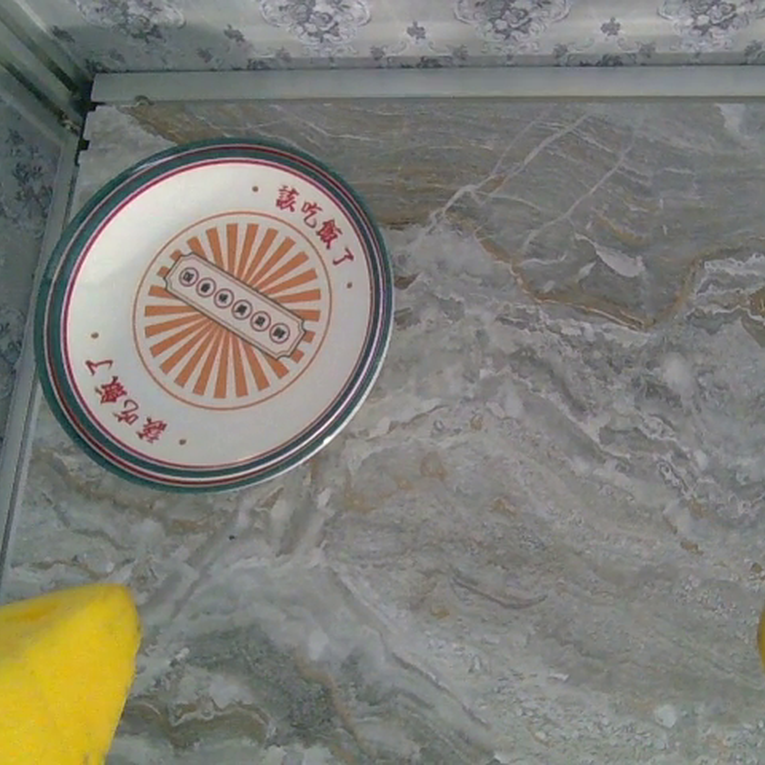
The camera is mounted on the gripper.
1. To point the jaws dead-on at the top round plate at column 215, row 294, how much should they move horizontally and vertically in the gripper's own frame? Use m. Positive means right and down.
[-0.126, 0.032]
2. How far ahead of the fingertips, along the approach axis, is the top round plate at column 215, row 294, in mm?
260
